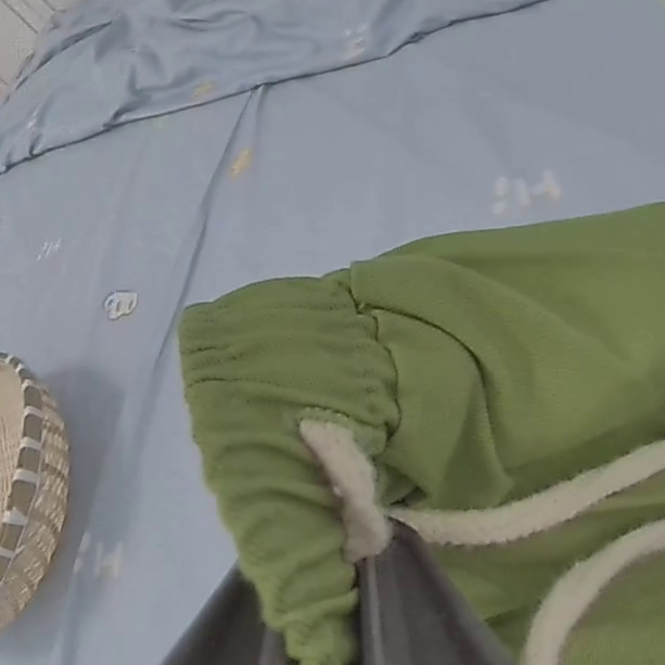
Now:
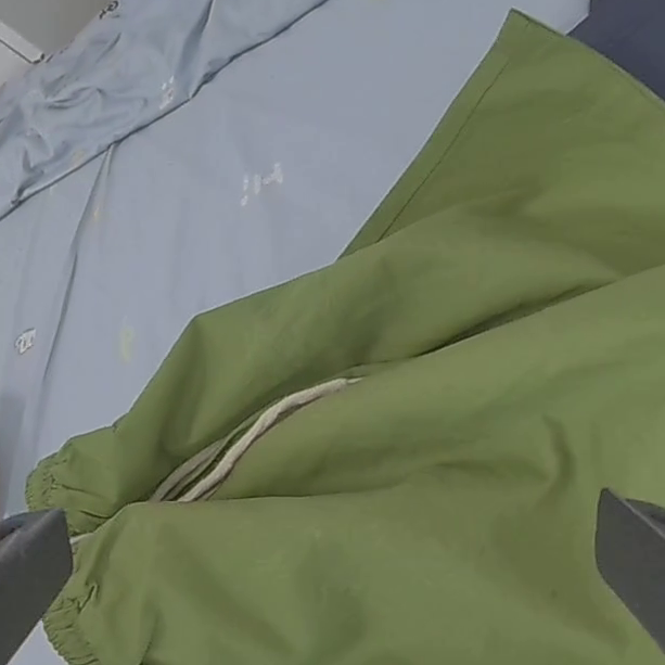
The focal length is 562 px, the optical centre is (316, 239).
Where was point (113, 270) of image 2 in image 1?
[272, 248]
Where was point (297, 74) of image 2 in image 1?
[560, 65]
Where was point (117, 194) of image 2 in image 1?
[274, 150]
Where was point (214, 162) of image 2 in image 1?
[438, 145]
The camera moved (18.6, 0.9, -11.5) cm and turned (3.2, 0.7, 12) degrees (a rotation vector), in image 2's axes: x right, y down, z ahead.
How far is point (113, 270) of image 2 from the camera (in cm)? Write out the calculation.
In image 1: (272, 248)
Lens distortion: too large to triangulate
Depth ≈ 60.2 cm
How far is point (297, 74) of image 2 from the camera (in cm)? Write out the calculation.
In image 1: (560, 65)
Lens distortion: too large to triangulate
Depth ≈ 56.2 cm
